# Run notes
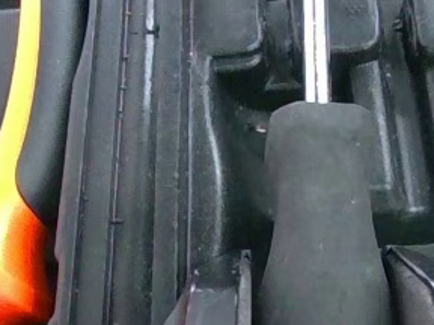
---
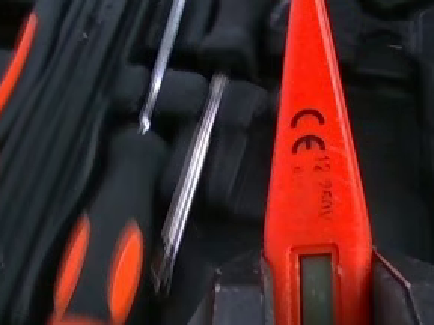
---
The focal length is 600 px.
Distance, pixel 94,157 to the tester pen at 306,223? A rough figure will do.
12 centimeters.
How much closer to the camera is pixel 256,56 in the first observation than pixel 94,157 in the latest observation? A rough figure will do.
9 centimeters.
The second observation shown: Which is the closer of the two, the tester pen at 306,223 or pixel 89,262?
The tester pen at 306,223.
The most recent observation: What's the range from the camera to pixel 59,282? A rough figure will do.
17 centimeters.
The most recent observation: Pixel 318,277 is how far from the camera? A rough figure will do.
9 centimeters.
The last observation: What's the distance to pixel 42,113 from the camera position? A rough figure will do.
21 centimeters.
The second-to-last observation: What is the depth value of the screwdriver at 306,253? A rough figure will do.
8 centimeters.
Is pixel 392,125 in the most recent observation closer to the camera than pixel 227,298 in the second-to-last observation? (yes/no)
No.
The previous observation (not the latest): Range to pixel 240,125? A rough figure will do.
12 centimeters.
